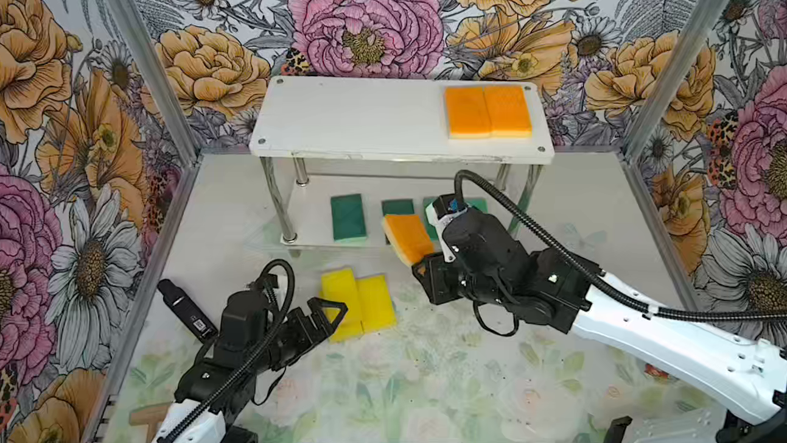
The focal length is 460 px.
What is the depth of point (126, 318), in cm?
98.3
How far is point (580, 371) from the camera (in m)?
0.864
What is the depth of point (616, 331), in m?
0.471
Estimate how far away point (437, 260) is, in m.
0.639
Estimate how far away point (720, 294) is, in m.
0.951
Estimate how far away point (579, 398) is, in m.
0.839
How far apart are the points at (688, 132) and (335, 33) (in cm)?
83.3
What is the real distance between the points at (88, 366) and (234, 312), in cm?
45.3
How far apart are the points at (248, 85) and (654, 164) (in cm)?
104.9
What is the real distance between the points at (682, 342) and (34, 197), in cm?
90.7
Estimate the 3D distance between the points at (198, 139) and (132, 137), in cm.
25.1
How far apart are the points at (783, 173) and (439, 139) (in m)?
0.602
